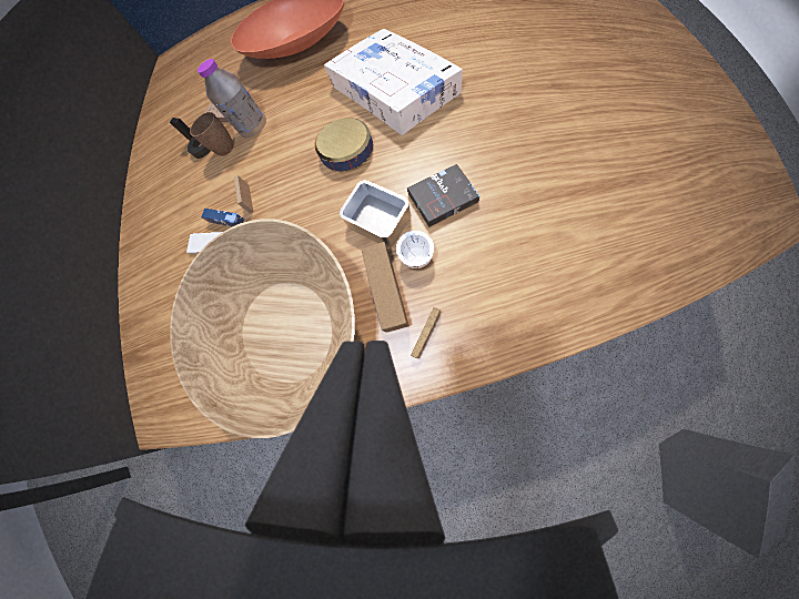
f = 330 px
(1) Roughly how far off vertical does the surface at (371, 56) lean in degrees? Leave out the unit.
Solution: 90
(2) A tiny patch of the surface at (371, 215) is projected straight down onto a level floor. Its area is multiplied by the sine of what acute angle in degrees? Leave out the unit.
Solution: 90
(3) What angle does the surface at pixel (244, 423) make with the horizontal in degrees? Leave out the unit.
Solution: 63
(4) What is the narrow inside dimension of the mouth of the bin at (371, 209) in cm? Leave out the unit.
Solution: 5
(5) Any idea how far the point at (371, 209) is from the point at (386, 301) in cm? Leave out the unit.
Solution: 14
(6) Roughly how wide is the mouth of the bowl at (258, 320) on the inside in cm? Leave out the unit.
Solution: 24
